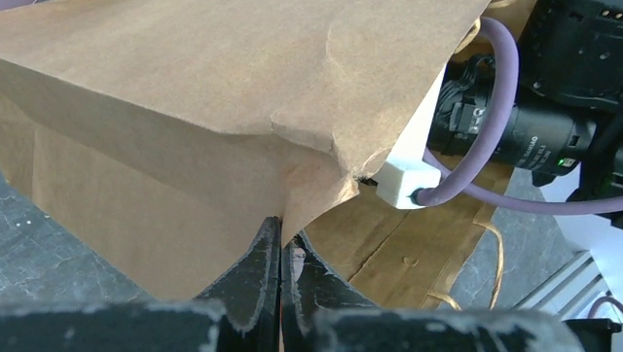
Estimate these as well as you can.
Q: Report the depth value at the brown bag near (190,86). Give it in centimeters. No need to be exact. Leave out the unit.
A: 15
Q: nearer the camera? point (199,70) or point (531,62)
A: point (199,70)
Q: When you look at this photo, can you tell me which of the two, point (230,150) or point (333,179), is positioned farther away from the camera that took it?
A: point (230,150)
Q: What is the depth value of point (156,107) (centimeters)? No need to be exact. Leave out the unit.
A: 15
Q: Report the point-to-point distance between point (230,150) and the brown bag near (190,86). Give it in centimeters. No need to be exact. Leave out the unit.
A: 3
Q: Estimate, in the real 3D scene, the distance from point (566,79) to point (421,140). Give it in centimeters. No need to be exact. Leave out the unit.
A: 8
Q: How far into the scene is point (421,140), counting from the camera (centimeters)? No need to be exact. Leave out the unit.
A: 18
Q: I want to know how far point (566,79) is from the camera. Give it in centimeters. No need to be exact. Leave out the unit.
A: 20
